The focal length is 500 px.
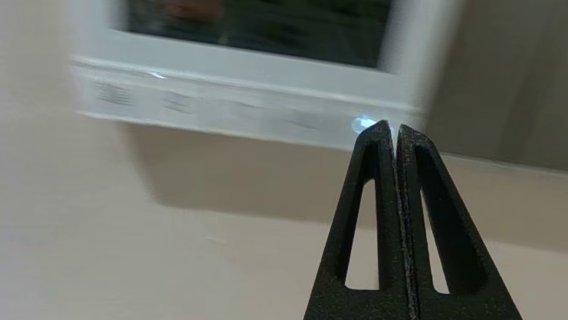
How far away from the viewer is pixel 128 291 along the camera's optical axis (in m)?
0.198

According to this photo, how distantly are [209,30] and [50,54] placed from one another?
0.051m

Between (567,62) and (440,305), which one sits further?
(567,62)

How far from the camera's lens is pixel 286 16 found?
0.372ft

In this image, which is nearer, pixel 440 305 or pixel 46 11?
pixel 440 305

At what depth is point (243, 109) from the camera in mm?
126

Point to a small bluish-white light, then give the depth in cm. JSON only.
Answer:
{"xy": [365, 123], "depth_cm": 12.4}

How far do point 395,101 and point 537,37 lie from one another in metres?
0.038

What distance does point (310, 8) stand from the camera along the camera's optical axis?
112 mm

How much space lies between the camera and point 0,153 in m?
0.162

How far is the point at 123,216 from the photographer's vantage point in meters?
0.175

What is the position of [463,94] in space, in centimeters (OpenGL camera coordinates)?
(4.6, 1.7, -12.4)

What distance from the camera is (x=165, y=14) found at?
114 millimetres

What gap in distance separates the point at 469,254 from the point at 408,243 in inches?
0.44

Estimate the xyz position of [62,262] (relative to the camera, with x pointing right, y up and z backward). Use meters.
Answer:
(-0.078, -0.037, -0.190)

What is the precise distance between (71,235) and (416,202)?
0.131 meters

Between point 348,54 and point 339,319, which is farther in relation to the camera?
point 348,54

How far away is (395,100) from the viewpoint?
120 millimetres
